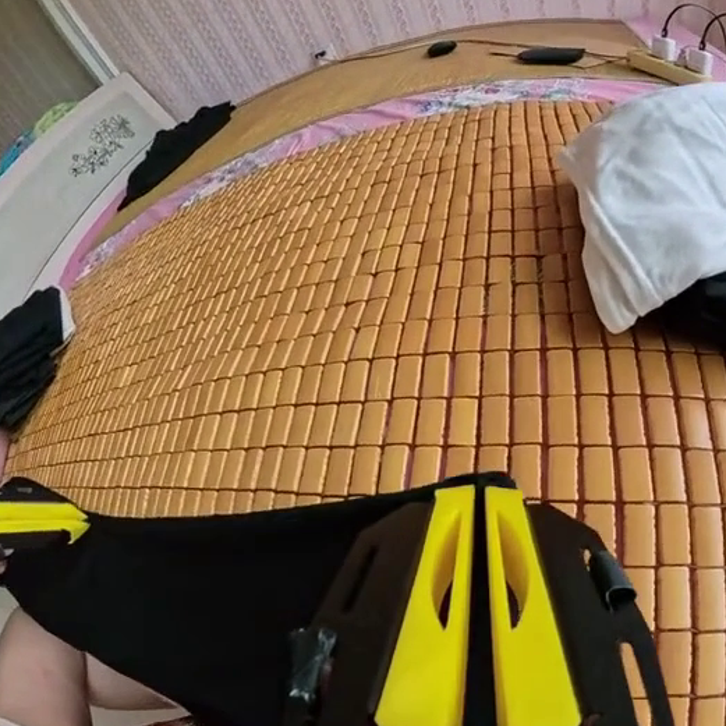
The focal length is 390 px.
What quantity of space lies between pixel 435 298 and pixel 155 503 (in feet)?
1.256

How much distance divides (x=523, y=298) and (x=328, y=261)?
0.268 metres

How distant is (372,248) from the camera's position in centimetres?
49.3

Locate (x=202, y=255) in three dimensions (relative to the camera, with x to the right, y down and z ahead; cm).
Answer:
(-30.3, -21.1, 74.1)

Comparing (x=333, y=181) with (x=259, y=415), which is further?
(x=333, y=181)

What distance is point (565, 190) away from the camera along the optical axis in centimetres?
42.3

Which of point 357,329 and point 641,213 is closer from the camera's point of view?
point 641,213

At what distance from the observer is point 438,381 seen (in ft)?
1.085

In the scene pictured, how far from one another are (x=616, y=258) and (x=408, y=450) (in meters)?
0.221

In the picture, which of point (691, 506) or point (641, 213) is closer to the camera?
point (691, 506)

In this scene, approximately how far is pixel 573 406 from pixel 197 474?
378 millimetres

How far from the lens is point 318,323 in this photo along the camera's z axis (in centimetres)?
45.2

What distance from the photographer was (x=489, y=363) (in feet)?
1.047

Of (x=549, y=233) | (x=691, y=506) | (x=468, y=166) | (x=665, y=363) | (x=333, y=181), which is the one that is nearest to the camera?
(x=691, y=506)

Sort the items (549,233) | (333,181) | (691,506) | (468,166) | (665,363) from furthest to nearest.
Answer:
1. (333,181)
2. (468,166)
3. (549,233)
4. (665,363)
5. (691,506)

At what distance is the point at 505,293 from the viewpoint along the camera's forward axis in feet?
1.182

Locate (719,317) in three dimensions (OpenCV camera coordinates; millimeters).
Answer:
(239, -54, 204)

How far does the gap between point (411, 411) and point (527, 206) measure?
287mm

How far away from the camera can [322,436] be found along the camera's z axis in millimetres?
354

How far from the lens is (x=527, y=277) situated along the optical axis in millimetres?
362

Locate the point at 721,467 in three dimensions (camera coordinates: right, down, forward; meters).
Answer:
(0.243, 0.055, 0.187)

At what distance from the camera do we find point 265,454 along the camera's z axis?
37.5cm

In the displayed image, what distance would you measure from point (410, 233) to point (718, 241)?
336 millimetres
